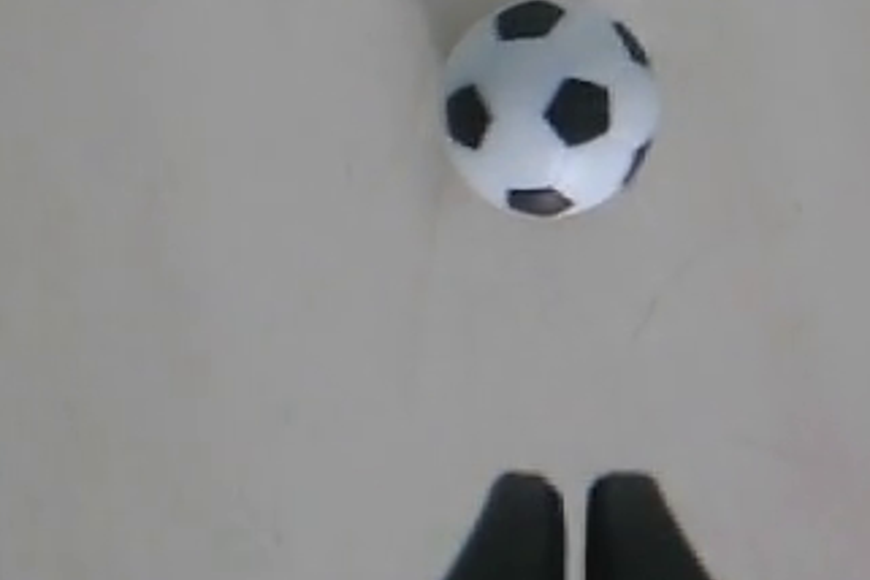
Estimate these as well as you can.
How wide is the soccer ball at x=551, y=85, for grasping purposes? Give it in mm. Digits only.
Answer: 32
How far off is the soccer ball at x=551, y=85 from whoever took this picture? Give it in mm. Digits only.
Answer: 197
